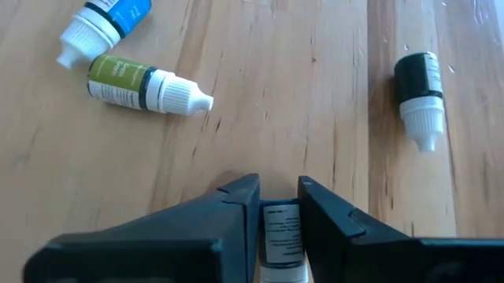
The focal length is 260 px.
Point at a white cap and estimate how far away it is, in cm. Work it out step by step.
Location: (422, 109)
Endpoints: (422, 97), (422, 151)
Apparent size = 151 - 97 = 54 px
Real size ≈ 2.5 cm
Distance = focal length × real size / apparent size = 260 × 2.5 / 54 = 12.0 cm
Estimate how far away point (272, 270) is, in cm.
8.7
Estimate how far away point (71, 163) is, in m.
0.10
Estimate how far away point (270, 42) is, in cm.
12.0
